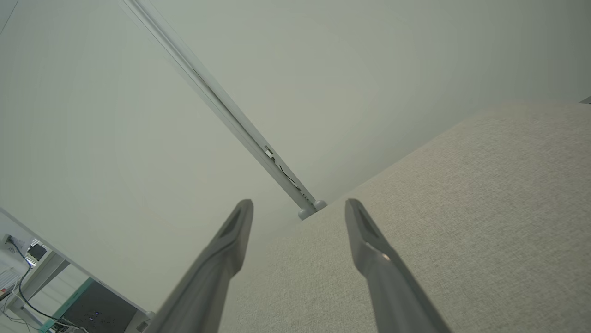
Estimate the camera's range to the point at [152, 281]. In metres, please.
about 1.040 m
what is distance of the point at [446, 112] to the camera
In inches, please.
about 26.0 in
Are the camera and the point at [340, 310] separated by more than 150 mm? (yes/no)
yes
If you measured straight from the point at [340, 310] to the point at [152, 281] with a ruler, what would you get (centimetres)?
about 110.0 cm
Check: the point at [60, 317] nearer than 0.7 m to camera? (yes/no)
no
